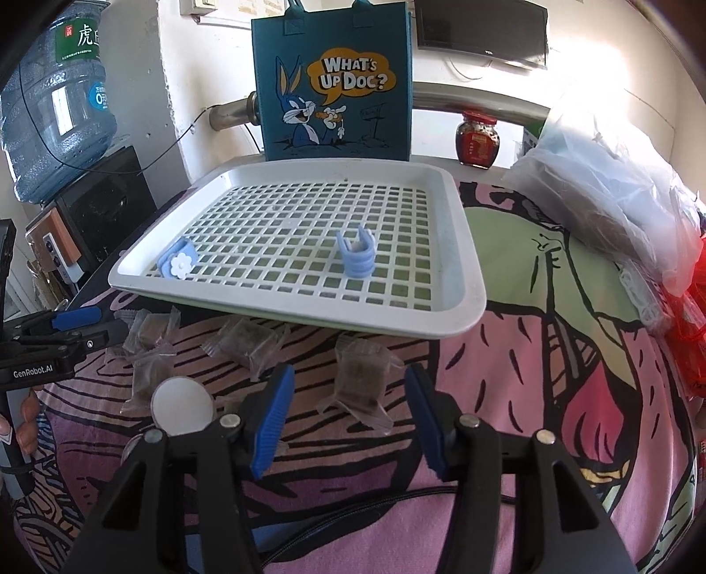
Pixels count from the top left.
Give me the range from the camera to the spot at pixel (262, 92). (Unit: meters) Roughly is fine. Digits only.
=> 0.34
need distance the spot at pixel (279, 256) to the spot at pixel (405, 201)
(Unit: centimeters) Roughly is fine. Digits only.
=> 15
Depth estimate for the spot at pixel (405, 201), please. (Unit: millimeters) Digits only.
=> 277
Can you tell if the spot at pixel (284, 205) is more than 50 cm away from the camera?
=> nope
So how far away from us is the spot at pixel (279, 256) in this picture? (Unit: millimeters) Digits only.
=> 216
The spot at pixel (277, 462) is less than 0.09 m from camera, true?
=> nope
